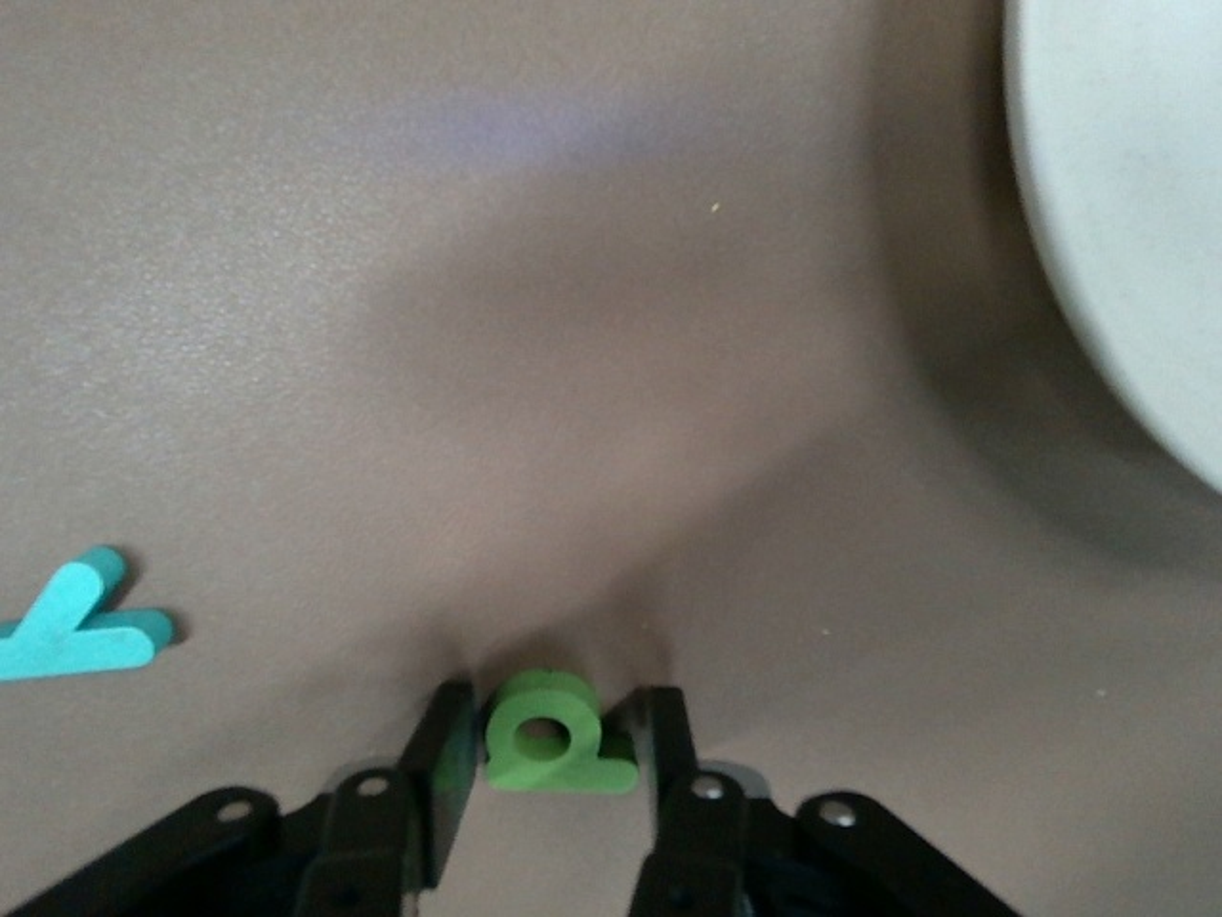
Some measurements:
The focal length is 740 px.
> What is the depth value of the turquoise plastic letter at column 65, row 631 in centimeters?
13.8 cm
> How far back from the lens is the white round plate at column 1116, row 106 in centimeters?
12.9 cm
